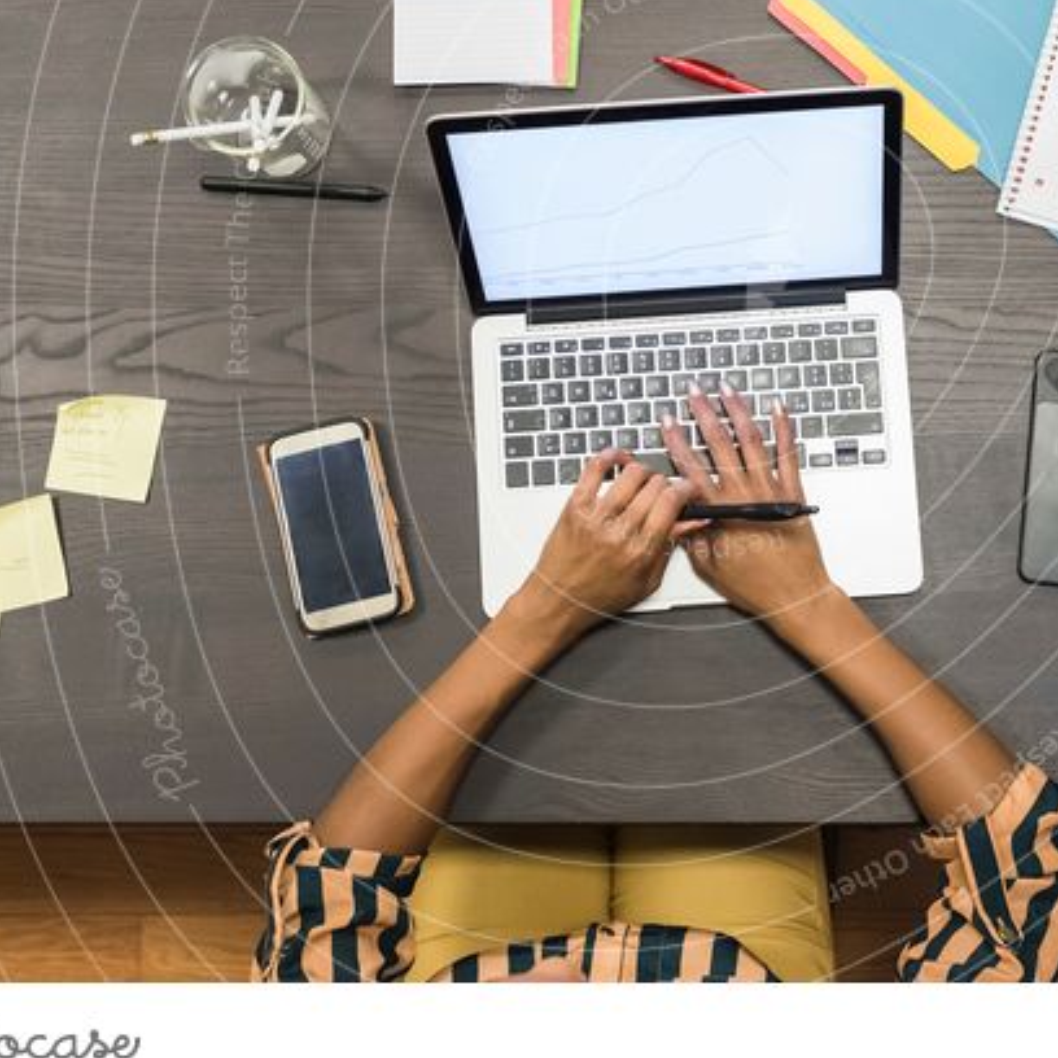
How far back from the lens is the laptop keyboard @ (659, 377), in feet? 4.2 feet
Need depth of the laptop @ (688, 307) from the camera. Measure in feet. 4.2 feet
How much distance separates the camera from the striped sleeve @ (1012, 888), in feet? 4.0 feet
